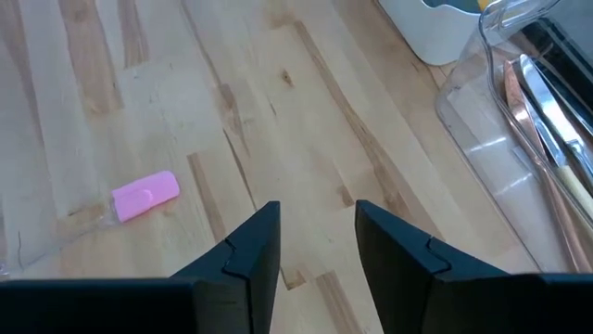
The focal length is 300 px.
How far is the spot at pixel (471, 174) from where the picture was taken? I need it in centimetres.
About 29.2 centimetres.
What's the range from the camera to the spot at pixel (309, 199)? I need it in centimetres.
Roughly 28.5 centimetres.
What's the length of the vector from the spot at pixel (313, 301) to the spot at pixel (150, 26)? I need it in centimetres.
Looks like 35.0 centimetres.
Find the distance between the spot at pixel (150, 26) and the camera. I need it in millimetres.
Maybe 354 millimetres.
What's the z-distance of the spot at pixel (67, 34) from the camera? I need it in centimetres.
The camera is 35.1 centimetres from the spot at pixel (67, 34).
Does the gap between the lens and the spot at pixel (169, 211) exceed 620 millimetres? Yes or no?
No
